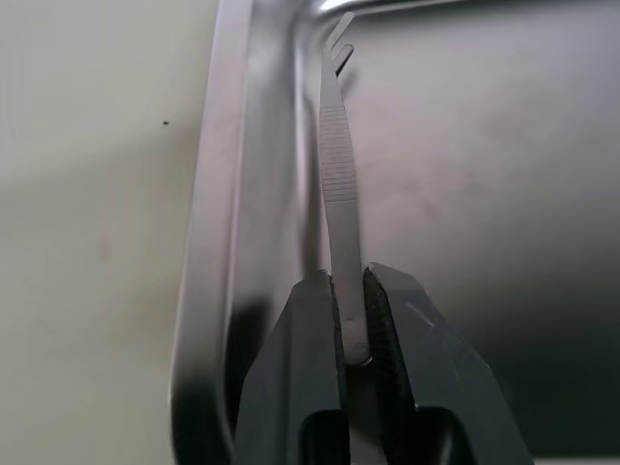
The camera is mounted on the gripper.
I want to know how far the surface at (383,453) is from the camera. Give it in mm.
Roughly 86 mm from the viewpoint.
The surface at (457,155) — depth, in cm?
I'd say 12.8 cm.
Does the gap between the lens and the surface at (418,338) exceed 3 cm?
yes
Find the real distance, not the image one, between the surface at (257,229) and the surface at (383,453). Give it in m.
It comes to 0.057 m.
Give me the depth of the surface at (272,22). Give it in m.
Estimated at 0.141 m.
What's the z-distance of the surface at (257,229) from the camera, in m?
Roughly 0.103 m.
